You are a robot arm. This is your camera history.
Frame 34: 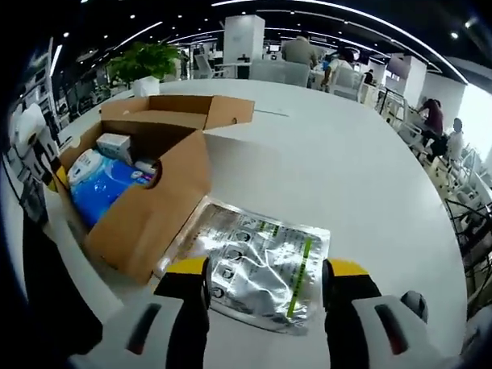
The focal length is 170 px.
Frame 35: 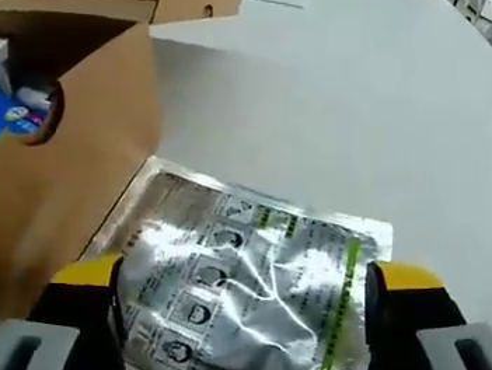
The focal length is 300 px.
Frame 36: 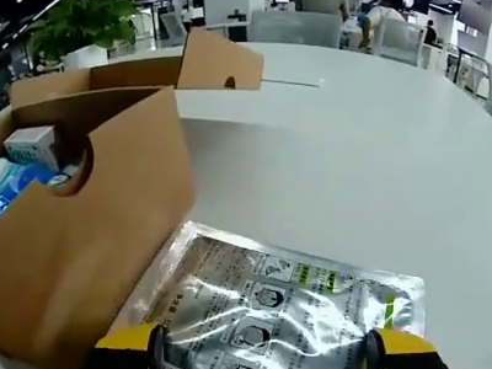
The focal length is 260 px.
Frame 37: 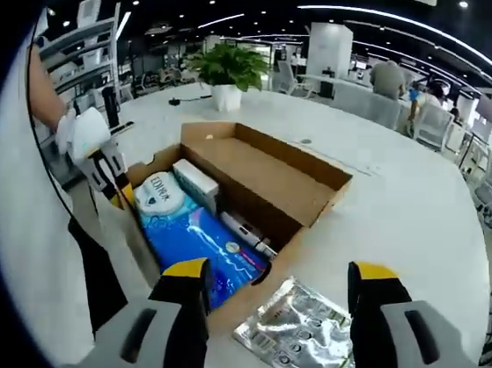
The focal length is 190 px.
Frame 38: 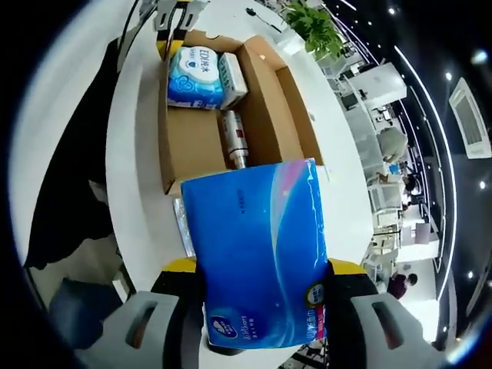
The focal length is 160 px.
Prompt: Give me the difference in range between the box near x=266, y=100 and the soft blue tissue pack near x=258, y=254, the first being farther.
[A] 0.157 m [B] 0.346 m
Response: [A]

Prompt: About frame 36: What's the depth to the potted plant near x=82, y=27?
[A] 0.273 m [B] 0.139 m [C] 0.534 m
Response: [C]

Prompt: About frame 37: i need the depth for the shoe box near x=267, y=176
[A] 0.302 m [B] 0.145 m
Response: [A]

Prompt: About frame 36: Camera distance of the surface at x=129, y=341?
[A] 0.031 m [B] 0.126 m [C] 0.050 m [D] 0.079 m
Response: [D]

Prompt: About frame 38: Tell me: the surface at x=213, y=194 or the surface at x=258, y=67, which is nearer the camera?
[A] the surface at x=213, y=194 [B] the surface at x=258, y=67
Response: [A]

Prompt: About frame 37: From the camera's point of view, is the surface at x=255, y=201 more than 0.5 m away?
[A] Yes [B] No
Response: [B]

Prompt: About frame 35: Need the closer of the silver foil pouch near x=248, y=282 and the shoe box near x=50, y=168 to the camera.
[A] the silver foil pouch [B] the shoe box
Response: [B]

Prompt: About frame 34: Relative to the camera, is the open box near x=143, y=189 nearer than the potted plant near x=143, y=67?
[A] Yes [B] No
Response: [A]

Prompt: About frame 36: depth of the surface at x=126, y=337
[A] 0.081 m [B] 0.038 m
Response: [A]

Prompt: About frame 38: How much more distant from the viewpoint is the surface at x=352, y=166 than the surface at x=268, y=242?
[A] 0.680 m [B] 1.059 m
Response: [A]

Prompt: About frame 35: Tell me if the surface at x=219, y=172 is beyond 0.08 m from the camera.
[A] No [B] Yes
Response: [B]

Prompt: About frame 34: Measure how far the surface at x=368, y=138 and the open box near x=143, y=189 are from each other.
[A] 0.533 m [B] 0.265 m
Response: [A]

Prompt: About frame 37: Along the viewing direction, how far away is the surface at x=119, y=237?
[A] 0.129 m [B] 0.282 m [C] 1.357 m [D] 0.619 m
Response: [B]

